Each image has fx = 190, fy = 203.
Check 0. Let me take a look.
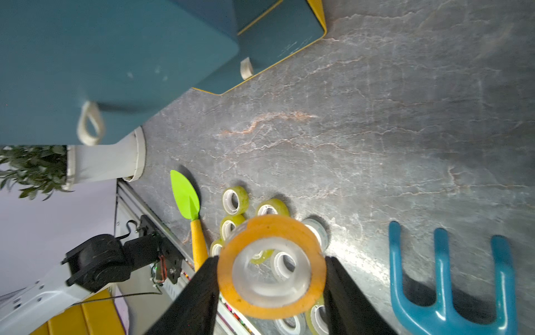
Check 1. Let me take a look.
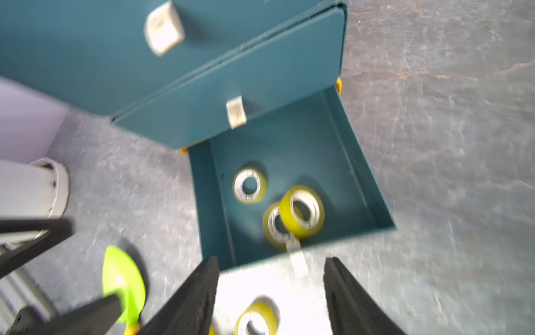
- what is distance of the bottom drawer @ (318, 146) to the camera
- About 24.4 centimeters.
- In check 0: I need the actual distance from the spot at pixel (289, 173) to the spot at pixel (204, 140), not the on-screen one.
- About 18.4 centimeters.
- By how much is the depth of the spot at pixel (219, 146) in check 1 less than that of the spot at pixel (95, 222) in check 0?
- 32.4 centimeters.
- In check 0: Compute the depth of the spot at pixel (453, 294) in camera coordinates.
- About 15.7 centimeters.
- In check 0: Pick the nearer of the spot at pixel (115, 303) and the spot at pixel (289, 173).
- The spot at pixel (289, 173).
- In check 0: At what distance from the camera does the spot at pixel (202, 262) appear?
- About 31.5 centimeters.
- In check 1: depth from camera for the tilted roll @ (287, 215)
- About 20.4 centimeters.
